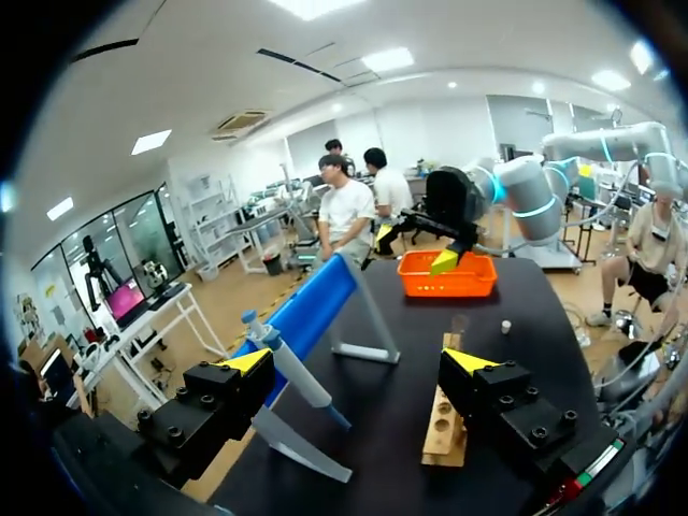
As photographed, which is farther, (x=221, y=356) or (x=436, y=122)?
(x=436, y=122)

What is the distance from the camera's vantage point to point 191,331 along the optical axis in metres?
2.15

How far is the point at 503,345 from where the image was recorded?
1.388ft

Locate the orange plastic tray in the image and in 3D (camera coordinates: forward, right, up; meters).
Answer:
(478, 288), at (0.585, 0.356, -0.057)

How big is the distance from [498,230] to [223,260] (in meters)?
4.91

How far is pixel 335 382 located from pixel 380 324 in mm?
167

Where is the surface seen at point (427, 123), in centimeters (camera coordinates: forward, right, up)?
(414.5, 161.6, 323.9)

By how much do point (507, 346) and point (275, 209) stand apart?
3.88 metres

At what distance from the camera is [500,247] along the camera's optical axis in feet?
7.69

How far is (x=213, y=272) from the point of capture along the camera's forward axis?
3.62 m

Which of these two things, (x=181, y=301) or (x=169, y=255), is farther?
(x=169, y=255)

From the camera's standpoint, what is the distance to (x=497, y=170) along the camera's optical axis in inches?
14.03

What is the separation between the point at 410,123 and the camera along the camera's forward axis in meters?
4.27

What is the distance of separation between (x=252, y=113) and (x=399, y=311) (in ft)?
13.31

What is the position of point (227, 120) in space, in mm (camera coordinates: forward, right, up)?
(2792, -2134, 2481)

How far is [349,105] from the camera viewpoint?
12.929ft

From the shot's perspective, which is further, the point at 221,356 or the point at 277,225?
the point at 277,225

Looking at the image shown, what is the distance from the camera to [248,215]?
15.375 feet
